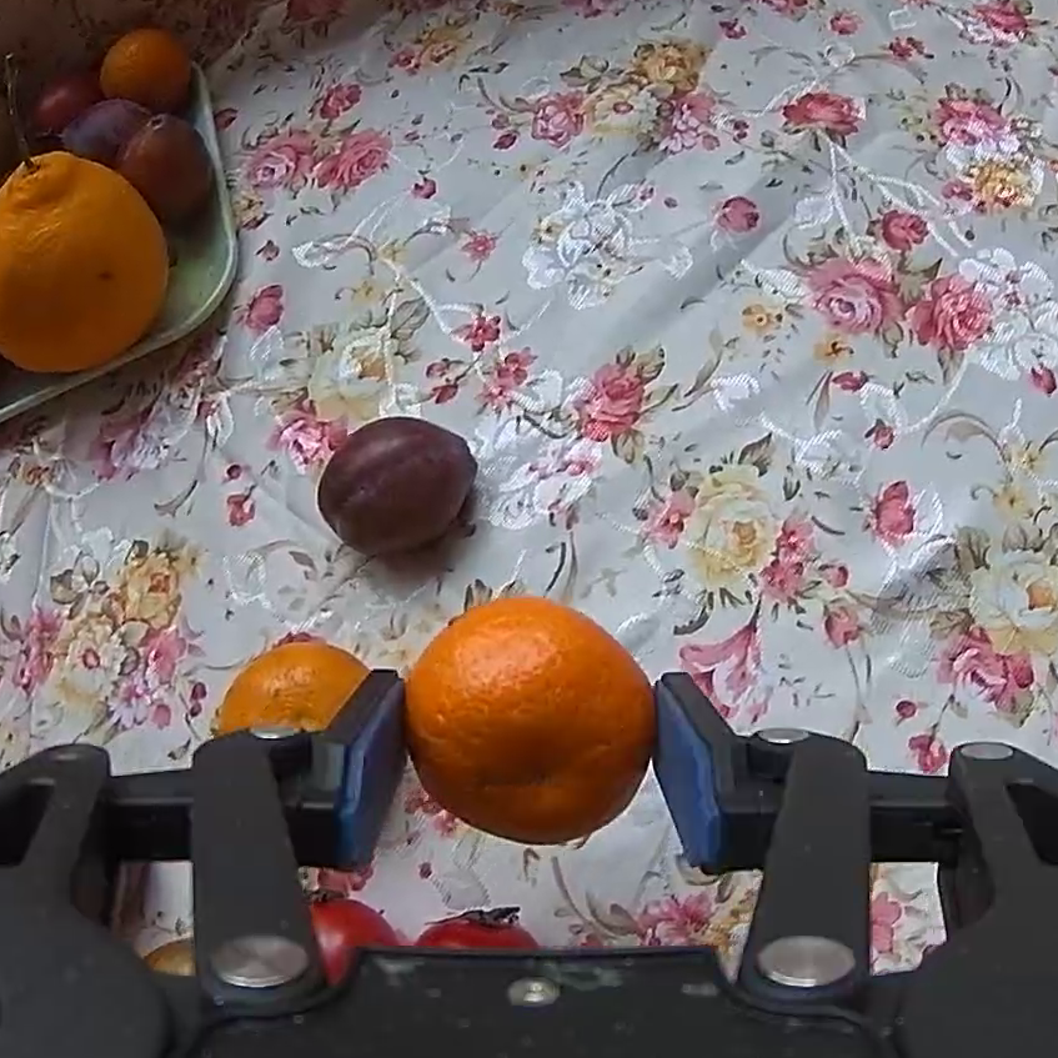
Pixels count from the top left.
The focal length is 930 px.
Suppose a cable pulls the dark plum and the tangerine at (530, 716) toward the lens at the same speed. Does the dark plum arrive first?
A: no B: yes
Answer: A
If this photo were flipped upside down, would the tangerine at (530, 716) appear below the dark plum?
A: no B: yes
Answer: A
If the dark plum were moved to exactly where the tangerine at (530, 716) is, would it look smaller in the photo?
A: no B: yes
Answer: A
